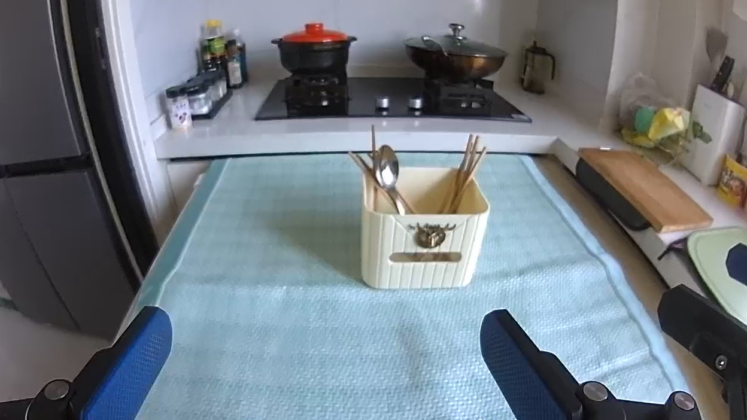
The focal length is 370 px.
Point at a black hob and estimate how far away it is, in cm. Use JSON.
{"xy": [328, 94], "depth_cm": 103.7}
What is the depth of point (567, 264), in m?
0.51
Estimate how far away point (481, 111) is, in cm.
95.4
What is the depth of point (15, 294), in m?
1.20
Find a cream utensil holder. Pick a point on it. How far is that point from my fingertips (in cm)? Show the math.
Where the fingertips would meet: at (323, 302), depth: about 13.1 cm
Cream utensil holder: at (424, 248), depth: about 45.7 cm
Forward = object depth - fingertip depth = 45.7 - 13.1 = 32.6 cm
Right of the fingertips: about 12.8 cm
Down from the fingertips: about 1.9 cm
Distance = sqrt(forward^2 + right^2 + down^2) = sqrt(32.6^2 + 12.8^2 + 1.9^2) = 35.1 cm
